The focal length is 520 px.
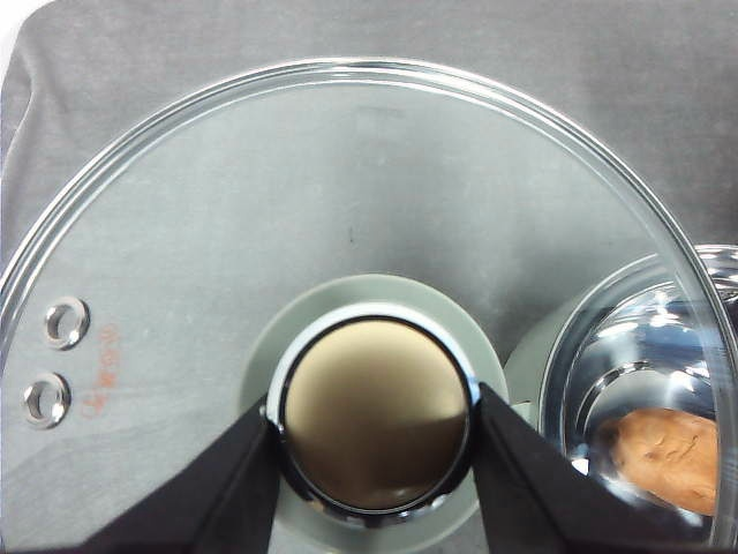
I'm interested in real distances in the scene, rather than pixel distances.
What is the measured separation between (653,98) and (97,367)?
57.9 cm

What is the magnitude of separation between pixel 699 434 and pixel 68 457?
0.452 meters

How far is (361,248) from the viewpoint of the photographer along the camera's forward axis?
18.73 inches

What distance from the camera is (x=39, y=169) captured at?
50.5 centimetres

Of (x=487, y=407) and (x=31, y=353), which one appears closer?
(x=487, y=407)

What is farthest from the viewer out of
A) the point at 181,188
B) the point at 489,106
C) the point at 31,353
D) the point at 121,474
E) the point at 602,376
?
the point at 181,188

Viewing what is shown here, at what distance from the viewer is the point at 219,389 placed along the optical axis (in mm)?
429

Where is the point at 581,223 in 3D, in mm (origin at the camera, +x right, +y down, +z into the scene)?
(182, -49, 484)

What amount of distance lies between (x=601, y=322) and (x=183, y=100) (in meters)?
0.253

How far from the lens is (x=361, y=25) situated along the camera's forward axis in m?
0.574

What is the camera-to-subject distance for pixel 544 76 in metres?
0.545

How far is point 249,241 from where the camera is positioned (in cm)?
47.8

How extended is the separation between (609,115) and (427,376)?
1.648 feet

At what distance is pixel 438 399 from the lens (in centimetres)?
10.9

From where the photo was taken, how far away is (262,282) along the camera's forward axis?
463mm

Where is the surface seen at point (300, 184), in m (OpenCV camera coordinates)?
(-0.080, -0.088, 0.500)

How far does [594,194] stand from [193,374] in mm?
395

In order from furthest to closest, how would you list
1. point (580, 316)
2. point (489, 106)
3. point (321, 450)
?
point (580, 316), point (489, 106), point (321, 450)

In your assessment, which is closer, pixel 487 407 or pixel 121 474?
pixel 487 407

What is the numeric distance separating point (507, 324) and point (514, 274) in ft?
0.157

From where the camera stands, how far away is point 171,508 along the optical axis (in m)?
0.079

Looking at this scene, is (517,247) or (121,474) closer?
(121,474)

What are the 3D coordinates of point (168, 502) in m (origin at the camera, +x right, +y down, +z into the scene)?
(-0.033, 0.035, 0.080)
